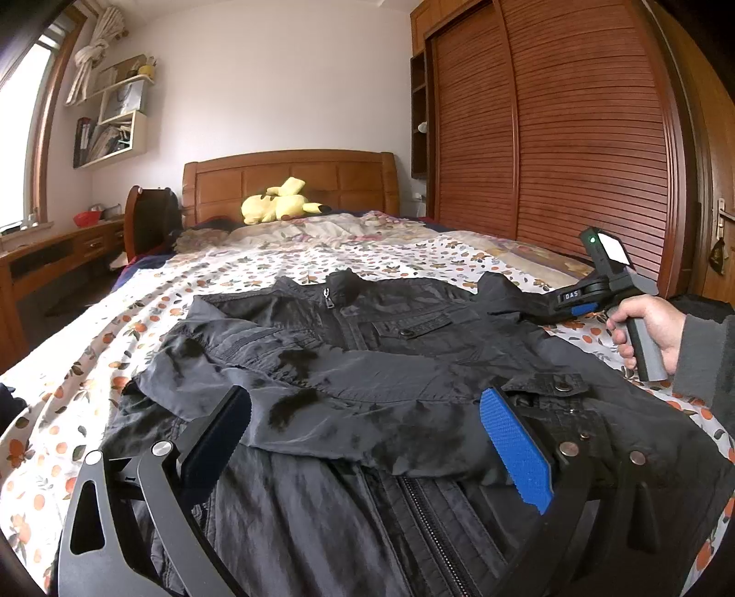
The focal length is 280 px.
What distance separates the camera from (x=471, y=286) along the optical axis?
0.605m

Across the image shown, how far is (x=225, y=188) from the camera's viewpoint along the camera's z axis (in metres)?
1.561

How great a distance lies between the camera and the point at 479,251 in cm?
79.9

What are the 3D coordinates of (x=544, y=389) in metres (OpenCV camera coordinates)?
(0.162, 0.073, 0.212)

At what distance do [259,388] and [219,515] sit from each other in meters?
0.127

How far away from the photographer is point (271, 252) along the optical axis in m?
0.994

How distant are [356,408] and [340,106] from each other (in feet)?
6.983

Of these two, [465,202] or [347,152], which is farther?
[347,152]

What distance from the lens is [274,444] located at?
0.604ft

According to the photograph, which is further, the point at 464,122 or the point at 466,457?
the point at 464,122

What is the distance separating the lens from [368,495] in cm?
15.3

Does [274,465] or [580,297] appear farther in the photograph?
[580,297]

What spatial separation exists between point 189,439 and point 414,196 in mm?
2266

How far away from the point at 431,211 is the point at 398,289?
1.352m

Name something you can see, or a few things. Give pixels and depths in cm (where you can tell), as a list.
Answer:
- yellow plush toy (280, 202): 154.1 cm
- wooden headboard (287, 171): 166.7 cm
- slatted wooden wardrobe (574, 129): 63.1 cm
- black zip jacket (368, 358): 31.1 cm
- desk (51, 257)

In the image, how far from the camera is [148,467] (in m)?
0.053

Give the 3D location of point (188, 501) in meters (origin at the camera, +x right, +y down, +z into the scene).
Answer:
(-0.050, 0.054, 0.054)

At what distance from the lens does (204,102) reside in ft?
4.399
